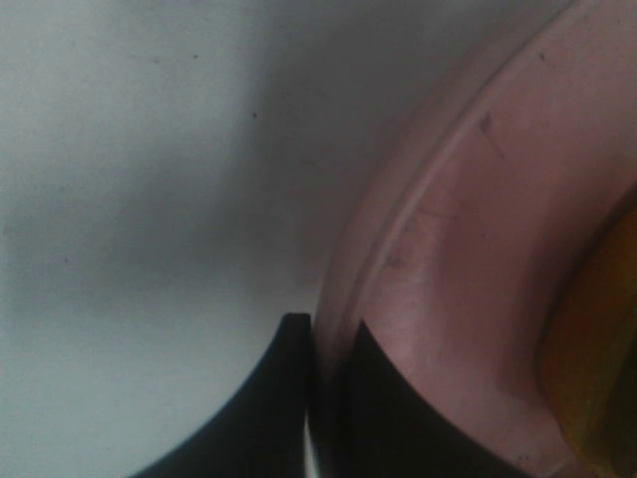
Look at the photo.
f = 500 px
* **range the pink plate near (468,250) to pixel (70,80):** 4 inches
* **distance camera to pixel (70,80):** 4 inches
* **real distance the burger near (602,340) to pixel (195,298):** 4 inches
* **range to pixel (501,214):** 5 inches
* **the pink plate near (468,250) z distance from camera:** 5 inches
* **distance from camera to the burger near (602,340):** 5 inches
